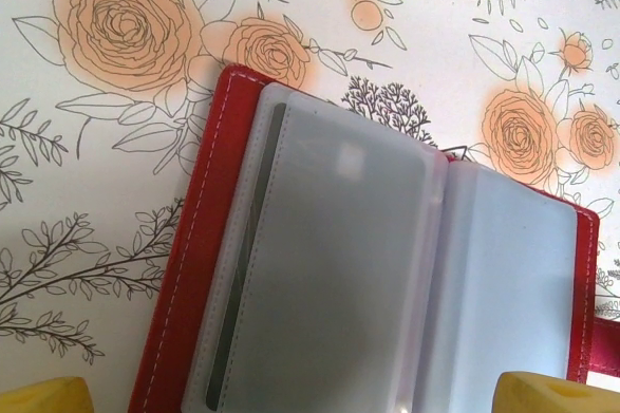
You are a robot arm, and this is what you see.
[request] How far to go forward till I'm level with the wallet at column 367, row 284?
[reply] 37 millimetres
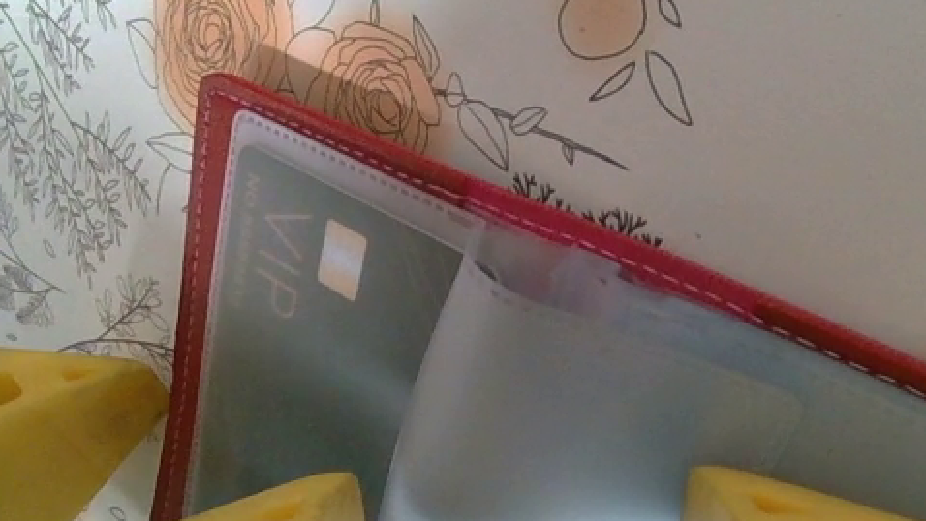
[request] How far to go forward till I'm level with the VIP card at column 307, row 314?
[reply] 40 millimetres
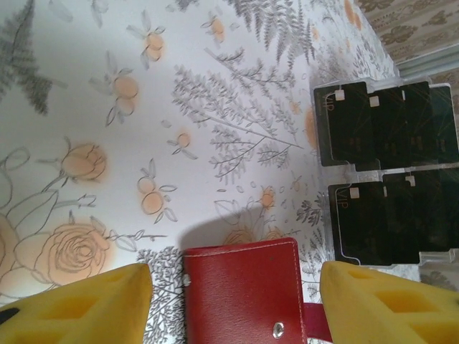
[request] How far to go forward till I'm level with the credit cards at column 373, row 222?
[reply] 164 millimetres
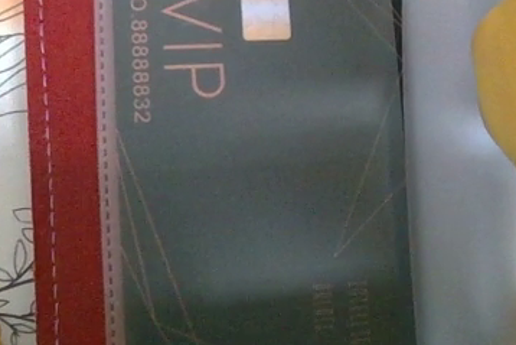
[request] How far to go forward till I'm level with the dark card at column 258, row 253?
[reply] 5 millimetres
